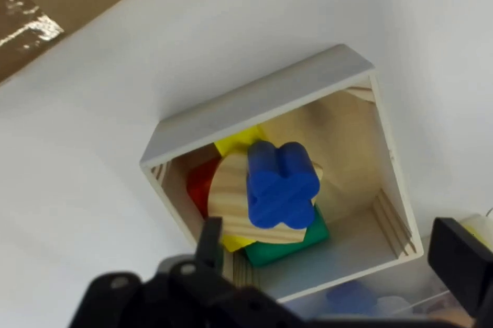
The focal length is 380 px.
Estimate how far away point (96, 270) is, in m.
0.321
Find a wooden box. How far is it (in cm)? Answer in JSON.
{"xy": [255, 106], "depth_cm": 21.2}
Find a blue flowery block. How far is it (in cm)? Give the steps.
Location: (284, 197)
Endpoints: (282, 223), (283, 144)
Size in pixels = √((283 - 282)² + (223 - 144)²) = 79 px
Real size ≈ 4.6 cm
Depth = focal length × real size / size in pixels = 380 × 4.6 / 79 = 22.1 cm
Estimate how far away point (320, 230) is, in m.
0.278
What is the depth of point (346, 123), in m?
0.264
